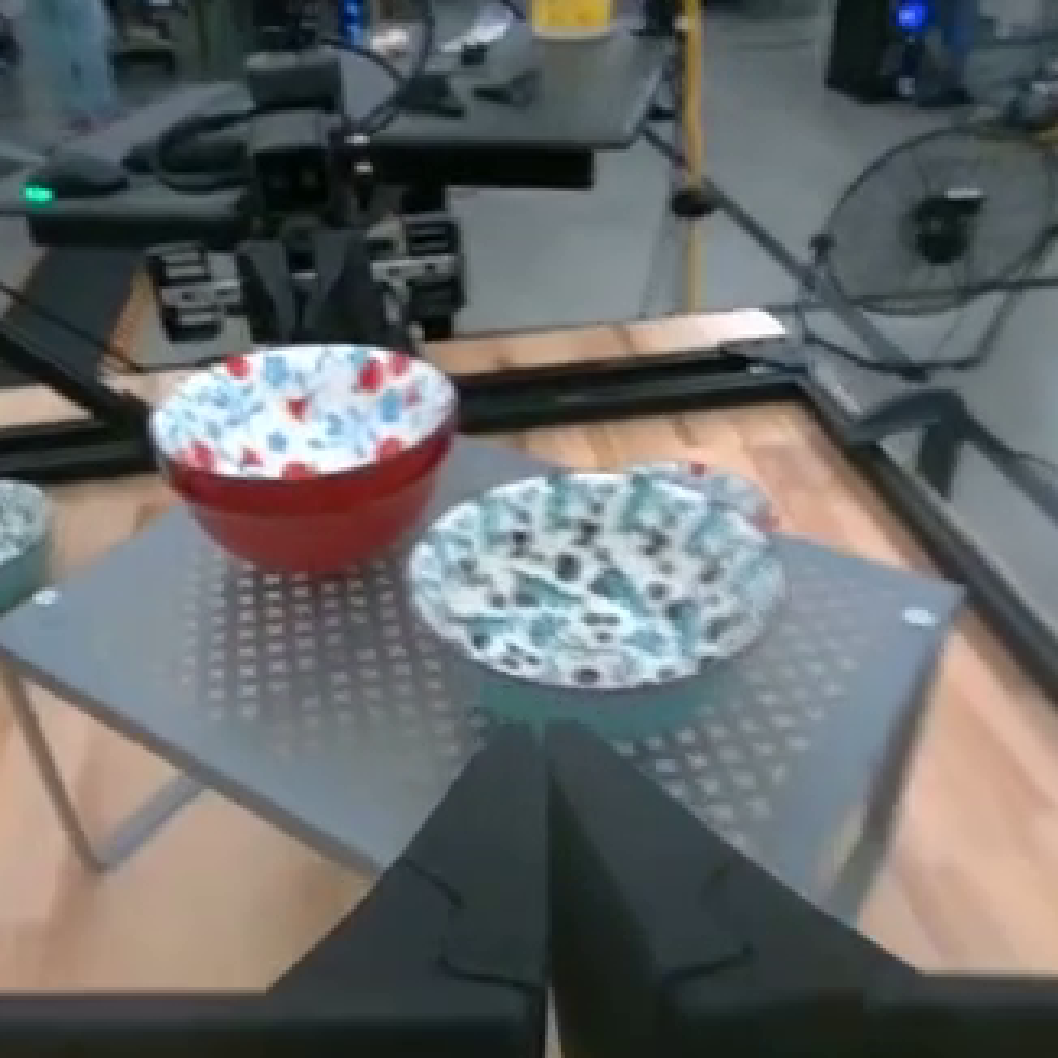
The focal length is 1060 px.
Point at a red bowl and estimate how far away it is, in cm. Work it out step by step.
Pixel: (322, 540)
Opposite edges: (220, 542), (427, 503)
Size in the image = √((427 - 220)² + (542 - 503)²) = 211 px
True size ≈ 8.1 cm
Distance from the camera = focal length · true size / size in the image = 1060 · 8.1 / 211 = 40.7 cm
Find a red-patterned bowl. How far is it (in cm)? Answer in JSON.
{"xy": [300, 426], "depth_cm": 46.6}
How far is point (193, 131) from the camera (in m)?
1.280
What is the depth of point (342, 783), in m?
0.345
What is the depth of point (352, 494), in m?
0.382
